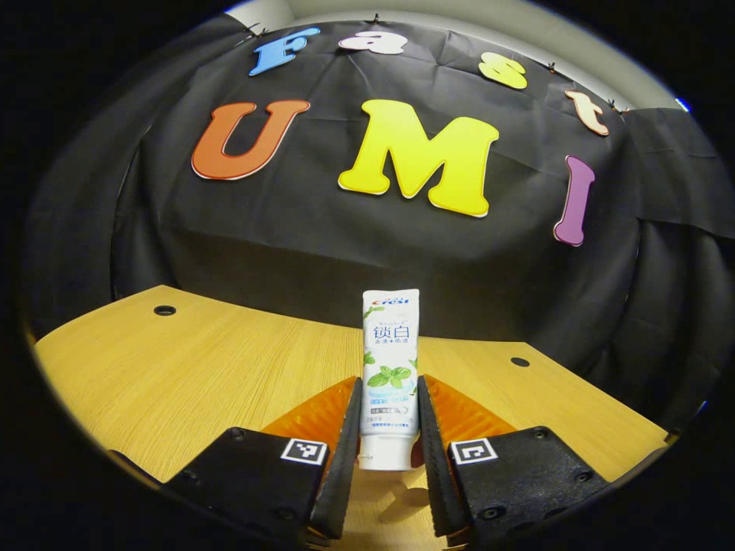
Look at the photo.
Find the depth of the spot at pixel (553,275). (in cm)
52.7 cm
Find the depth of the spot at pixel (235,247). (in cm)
48.3 cm
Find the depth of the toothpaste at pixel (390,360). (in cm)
11.9 cm
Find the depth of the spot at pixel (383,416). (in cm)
9.8 cm
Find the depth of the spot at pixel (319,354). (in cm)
38.8 cm
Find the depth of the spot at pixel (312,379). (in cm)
31.3 cm
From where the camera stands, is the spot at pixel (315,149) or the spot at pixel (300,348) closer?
the spot at pixel (300,348)
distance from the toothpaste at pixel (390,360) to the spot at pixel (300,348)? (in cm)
31.6 cm
